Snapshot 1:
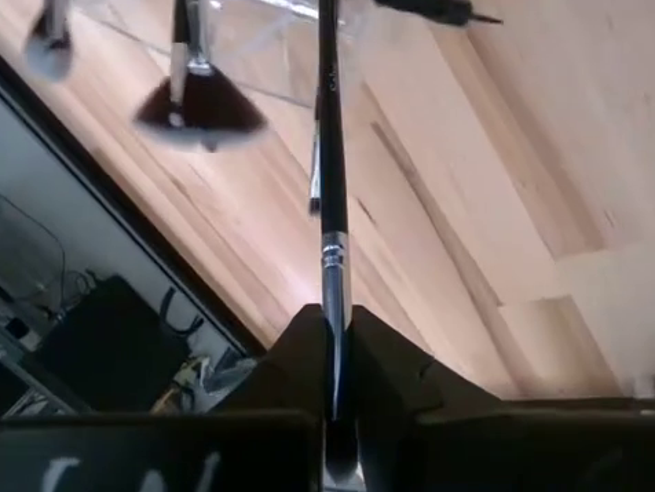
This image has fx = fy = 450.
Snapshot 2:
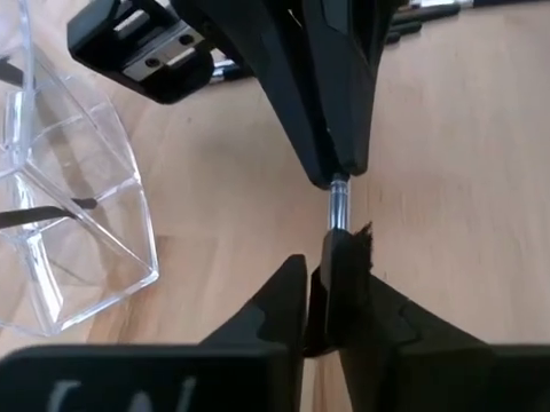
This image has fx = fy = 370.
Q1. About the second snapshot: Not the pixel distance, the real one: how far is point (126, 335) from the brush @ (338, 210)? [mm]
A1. ~105 mm

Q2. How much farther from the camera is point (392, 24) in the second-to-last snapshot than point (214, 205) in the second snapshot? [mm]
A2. 45 mm

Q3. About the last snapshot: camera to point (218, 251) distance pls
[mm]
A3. ~165 mm

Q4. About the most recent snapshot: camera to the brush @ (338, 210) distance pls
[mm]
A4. ~103 mm

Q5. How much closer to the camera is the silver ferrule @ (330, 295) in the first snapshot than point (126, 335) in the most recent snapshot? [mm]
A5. 57 mm

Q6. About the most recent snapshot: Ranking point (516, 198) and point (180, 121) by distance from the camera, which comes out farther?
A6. Point (180, 121)

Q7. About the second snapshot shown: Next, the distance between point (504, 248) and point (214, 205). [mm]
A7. ~126 mm

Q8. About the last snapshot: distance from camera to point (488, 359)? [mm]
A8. ~35 mm

